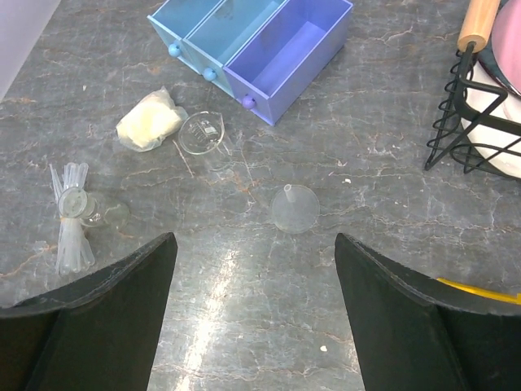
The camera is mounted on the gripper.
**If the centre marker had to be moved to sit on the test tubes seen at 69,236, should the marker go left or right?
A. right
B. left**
B.

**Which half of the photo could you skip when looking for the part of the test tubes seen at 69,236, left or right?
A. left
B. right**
B.

